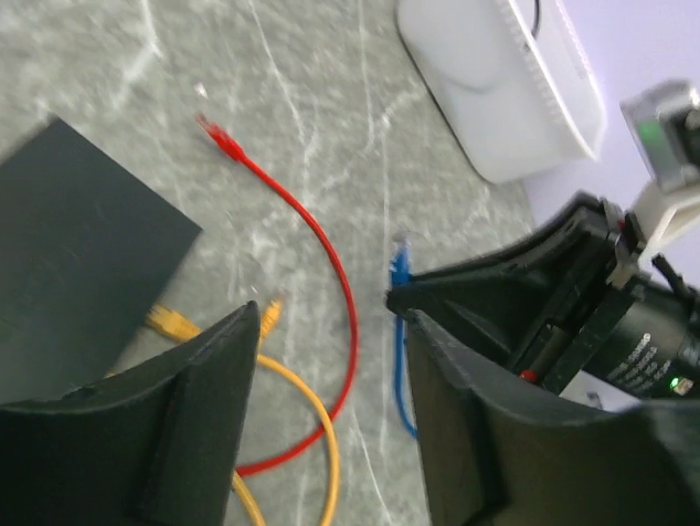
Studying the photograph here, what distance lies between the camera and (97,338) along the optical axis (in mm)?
214

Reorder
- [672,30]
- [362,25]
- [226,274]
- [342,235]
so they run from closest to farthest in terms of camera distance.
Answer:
[226,274] < [342,235] < [362,25] < [672,30]

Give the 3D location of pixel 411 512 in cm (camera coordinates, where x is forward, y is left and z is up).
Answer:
(36.4, -5.2, -21.2)

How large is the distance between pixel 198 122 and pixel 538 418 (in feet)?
1.06

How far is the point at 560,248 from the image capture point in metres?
0.19

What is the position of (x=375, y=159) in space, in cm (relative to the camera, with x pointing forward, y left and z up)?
(46.6, -2.8, 11.1)

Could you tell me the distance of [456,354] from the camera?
0.10 meters

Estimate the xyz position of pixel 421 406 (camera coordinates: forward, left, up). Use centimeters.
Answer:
(12.1, -2.0, -4.0)

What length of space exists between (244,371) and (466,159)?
1.843 feet

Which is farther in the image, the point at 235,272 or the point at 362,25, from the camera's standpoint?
the point at 362,25

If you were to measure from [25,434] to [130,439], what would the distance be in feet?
0.07

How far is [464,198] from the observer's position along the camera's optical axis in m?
0.58

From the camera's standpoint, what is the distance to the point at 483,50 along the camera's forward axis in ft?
1.70

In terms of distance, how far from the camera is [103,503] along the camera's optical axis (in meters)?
0.06

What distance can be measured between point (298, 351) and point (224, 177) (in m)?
0.14

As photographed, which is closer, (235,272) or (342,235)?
(235,272)

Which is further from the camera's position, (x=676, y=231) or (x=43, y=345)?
(x=43, y=345)

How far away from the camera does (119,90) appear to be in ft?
0.93

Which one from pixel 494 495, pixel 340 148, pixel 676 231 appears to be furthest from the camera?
pixel 340 148

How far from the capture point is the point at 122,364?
24.1 cm

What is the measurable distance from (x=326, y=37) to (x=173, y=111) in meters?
0.23

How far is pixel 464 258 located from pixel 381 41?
29.2 centimetres

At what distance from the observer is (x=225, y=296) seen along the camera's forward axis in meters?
0.30
